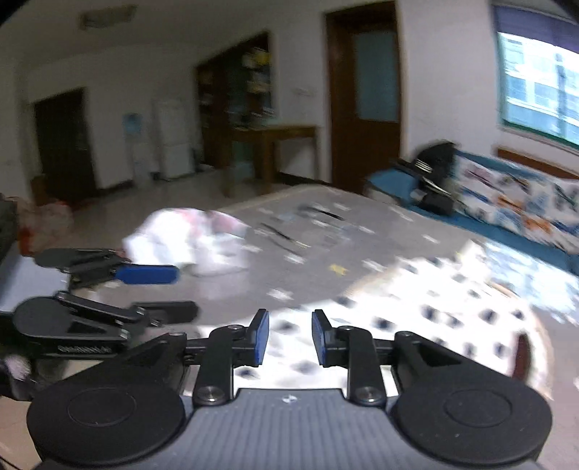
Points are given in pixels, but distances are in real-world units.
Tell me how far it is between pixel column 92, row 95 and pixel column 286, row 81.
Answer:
It comes to 11 feet.
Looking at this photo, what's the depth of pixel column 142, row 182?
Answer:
Around 14 feet.
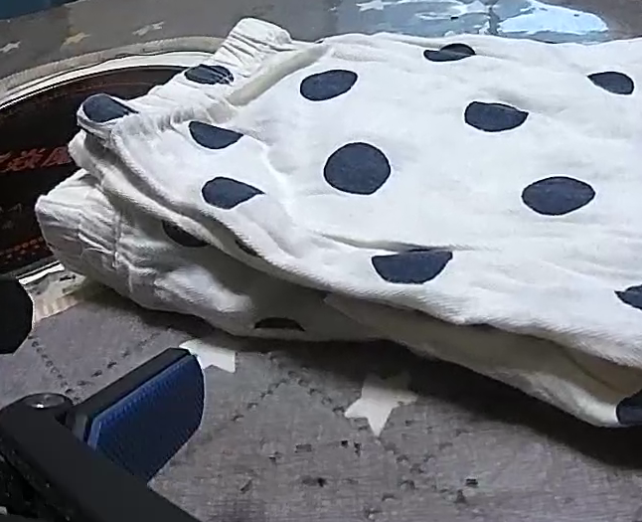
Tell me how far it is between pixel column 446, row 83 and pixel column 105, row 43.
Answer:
It comes to 1 foot.
